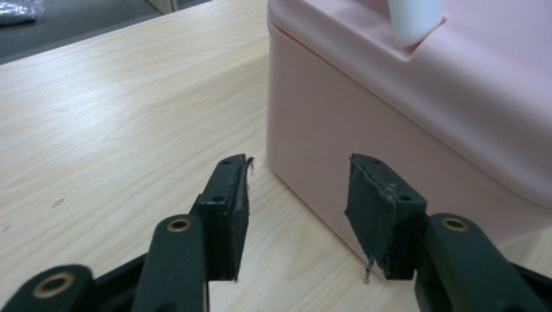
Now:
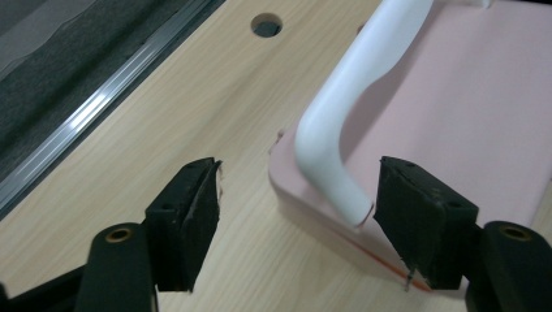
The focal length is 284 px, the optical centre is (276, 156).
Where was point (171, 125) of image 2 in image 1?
[161, 56]
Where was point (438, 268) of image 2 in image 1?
on the gripper
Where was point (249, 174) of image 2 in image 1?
[232, 116]
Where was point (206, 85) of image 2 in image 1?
[215, 35]
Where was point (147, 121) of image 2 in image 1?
[136, 48]
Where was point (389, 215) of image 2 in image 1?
on the gripper
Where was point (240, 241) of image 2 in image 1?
[191, 183]
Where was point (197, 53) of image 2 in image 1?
[216, 12]
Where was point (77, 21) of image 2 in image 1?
hidden
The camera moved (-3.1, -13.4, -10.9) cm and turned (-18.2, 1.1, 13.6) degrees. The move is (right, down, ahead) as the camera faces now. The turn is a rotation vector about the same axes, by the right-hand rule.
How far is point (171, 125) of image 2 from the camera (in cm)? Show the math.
Same point in image 1: (161, 56)
Lens distortion: small
With the camera's turn undone = (161, 56) rotated by (18.2, -1.1, -13.6) degrees = (99, -24)
Shift in y = -24 - 125 = -149 px
Pixels from centre = -24 - 156 = -180 px
Depth = (focal length × move down - pixels from centre × move ahead) / shift = (284 × (-13.4) - (-180) × (-10.9)) / (-149) = (-3805.6 - 1962) / (-149) = -5767.6 / (-149) = 38.7 cm
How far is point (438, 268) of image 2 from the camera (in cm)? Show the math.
Same point in image 1: it moves with the camera, so can't triangulate
Depth by eye ≈ 7.3 cm
